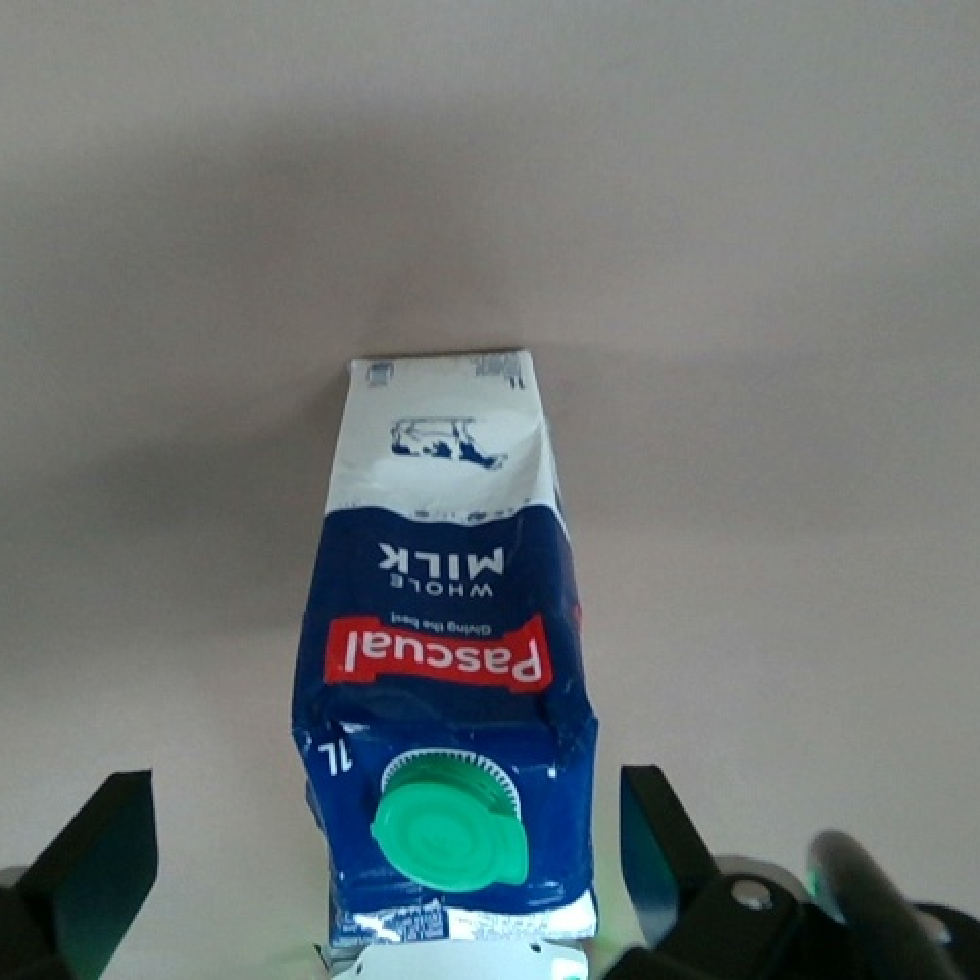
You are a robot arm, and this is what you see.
The green cap — how wide is it in reality? 3.3 cm
camera to the green cap distance pls 17.3 cm
